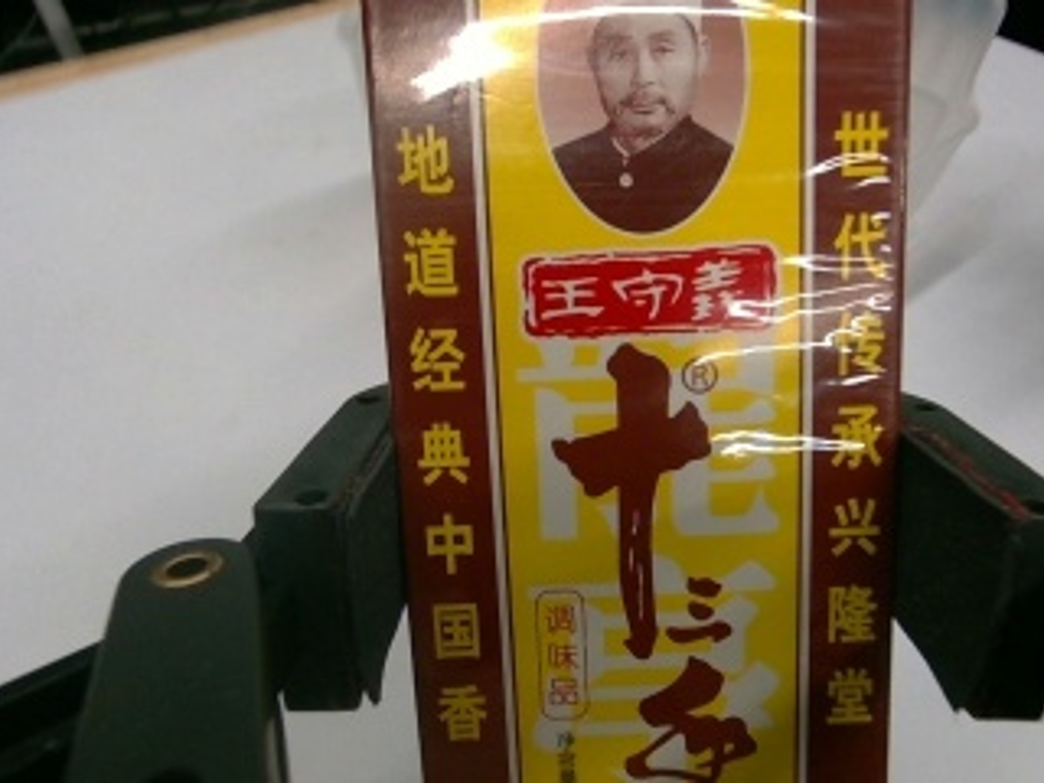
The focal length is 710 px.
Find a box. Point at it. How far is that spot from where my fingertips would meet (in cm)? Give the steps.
Where the fingertips would meet: pixel (628, 439), depth ≈ 11.4 cm
Box: pixel (641, 154), depth ≈ 7.0 cm
Ahead = object depth − fingertip depth = 7.0 − 11.4 = -4.4 cm
Right of the fingertips ≈ -0.2 cm
Down from the fingertips ≈ -3.1 cm
Distance = √(ahead² + right² + down²) = √((-4.4)² + (-0.2)² + (-3.1)²) = 5.4 cm
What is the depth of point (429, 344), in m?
0.074
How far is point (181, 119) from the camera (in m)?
0.349
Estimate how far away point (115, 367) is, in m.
0.250
